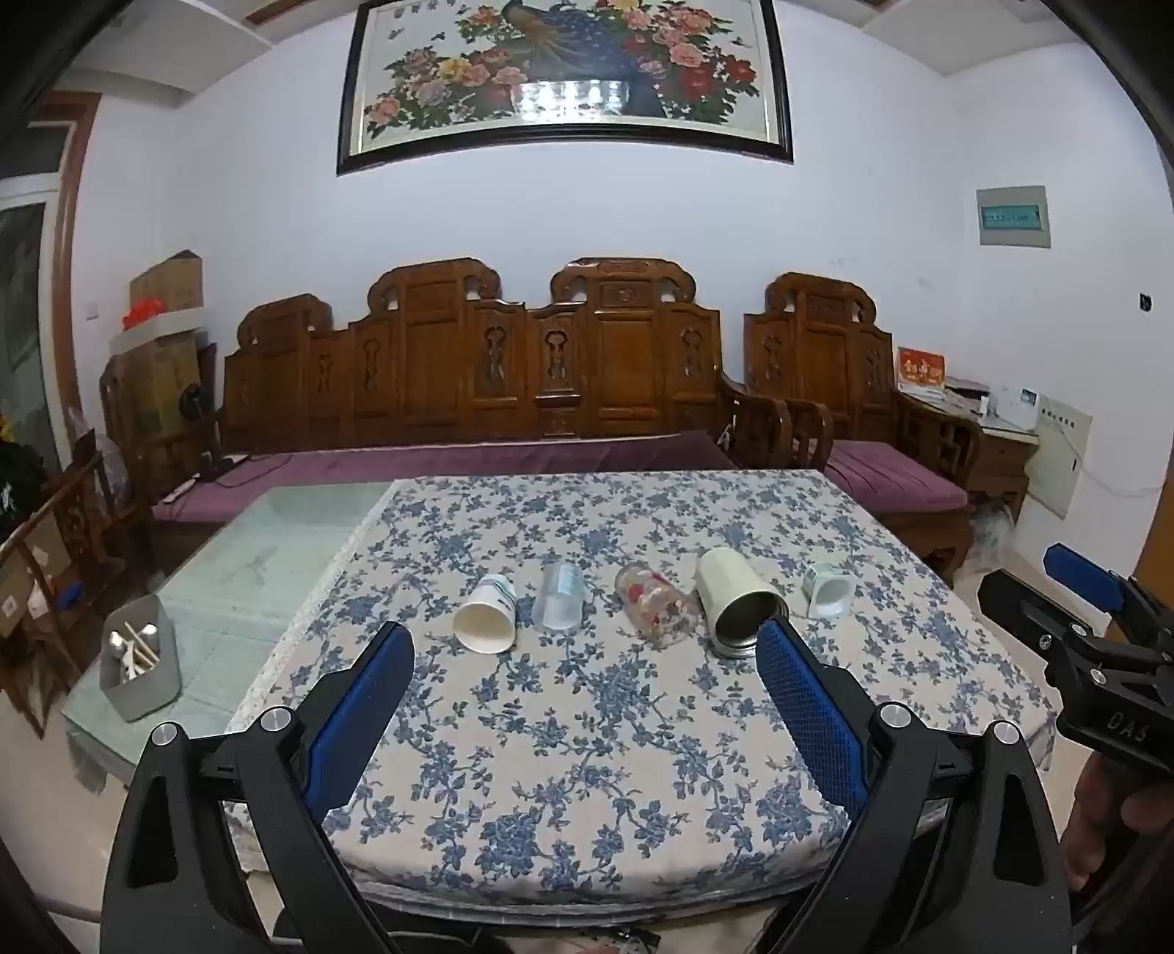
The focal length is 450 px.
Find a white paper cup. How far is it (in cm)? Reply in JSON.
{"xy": [485, 615], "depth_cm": 47.7}
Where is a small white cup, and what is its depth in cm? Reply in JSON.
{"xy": [829, 589], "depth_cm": 52.0}
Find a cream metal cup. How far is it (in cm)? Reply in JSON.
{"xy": [737, 602], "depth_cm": 48.9}
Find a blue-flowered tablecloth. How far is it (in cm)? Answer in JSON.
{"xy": [587, 734], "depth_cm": 38.6}
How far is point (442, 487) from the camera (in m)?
0.92
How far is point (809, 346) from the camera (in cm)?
153.8
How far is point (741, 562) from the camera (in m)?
0.52
